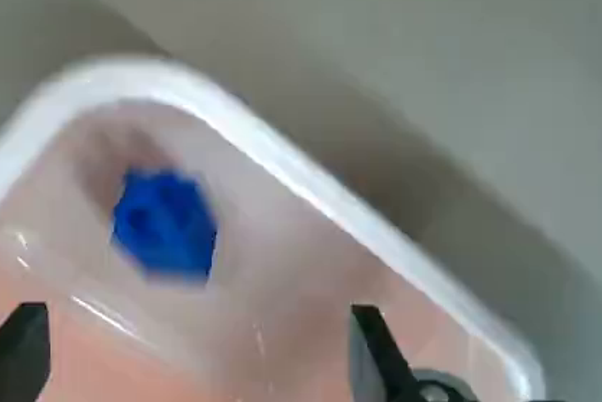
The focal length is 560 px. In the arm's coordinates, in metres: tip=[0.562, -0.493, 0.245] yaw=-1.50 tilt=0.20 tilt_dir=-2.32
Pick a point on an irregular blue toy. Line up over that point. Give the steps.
Irregular blue toy: pixel (163, 221)
Going straight down, the gripper lands at: (177, 123)
Offset right in the image ≈ -0.012 m
Offset up in the image ≈ -0.053 m
Image right, in the arm's axes = (cos(yaw), sin(yaw)) = (cos(-1.50), sin(-1.50)) = (0.071, -0.997)
Image up, in the arm's axes = (-sin(yaw), cos(yaw)) = (0.997, 0.071)
Move = offset right × image right + offset up × image up = -0.012 × (0.071, -0.997) + (-0.053) × (0.997, 0.071) = (-0.054, 0.008) m
Target = tip + move = (0.562, -0.493) + (-0.054, 0.008) = (0.508, -0.485) m
Distance to move = √((-0.054)² + 0.008²) = 0.055 m
Already lined up (within 0.02 m)? 0.055 ≥ 0.02, so no
